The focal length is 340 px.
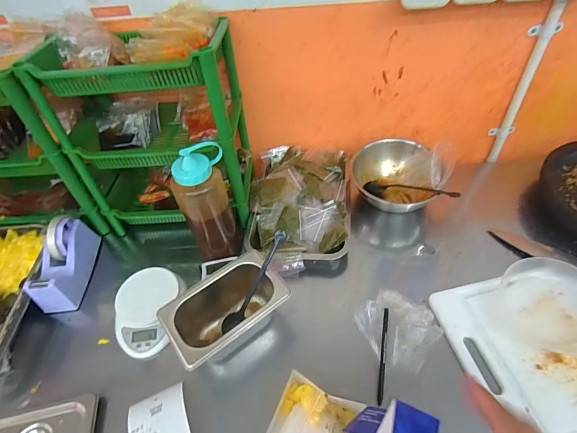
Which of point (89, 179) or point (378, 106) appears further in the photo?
point (378, 106)

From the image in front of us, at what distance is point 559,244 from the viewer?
646 millimetres

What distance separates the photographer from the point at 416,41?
2.118 ft

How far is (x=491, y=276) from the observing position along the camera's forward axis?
1.886ft

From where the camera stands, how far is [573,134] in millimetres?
824

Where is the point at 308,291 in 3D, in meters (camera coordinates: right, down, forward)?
(0.038, 0.139, 0.629)

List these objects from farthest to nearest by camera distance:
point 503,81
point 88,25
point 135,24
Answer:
point 503,81, point 135,24, point 88,25

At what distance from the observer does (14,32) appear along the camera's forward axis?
627 millimetres

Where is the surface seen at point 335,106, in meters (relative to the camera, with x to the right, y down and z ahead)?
(0.107, -0.248, 0.762)

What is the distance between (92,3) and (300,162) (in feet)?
1.566

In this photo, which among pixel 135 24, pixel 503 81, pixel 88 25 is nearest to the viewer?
pixel 88 25

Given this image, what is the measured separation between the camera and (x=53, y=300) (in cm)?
61.0

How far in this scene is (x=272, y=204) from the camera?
2.334 ft

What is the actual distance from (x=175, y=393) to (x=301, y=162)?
19.84 inches

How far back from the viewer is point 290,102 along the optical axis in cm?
75.0

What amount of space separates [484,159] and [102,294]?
37.32 inches

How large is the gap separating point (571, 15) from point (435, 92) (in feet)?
0.840

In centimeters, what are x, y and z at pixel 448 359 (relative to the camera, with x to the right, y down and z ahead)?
(24.7, 22.0, 51.7)

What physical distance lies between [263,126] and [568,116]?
27.99 inches

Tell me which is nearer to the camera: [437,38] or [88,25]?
[88,25]

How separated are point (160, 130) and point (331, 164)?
1.242 ft

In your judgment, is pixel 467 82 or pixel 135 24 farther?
pixel 467 82

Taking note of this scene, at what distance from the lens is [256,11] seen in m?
0.612
